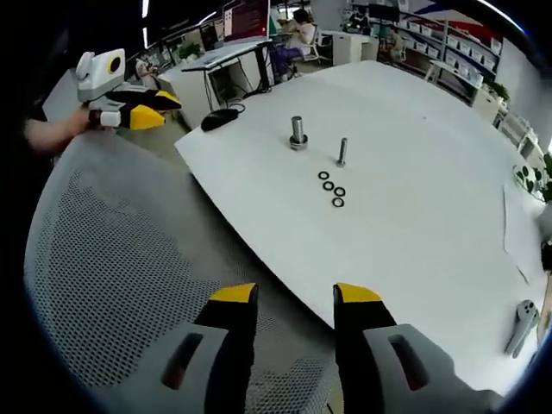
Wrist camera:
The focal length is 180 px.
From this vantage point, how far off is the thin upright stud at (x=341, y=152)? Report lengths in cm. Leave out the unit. 28.8
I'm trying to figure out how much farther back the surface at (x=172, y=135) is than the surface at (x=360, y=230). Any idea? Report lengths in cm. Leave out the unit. 141.4
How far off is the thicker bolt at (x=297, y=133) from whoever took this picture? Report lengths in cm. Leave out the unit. 31.8
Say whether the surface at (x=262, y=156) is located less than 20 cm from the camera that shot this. no
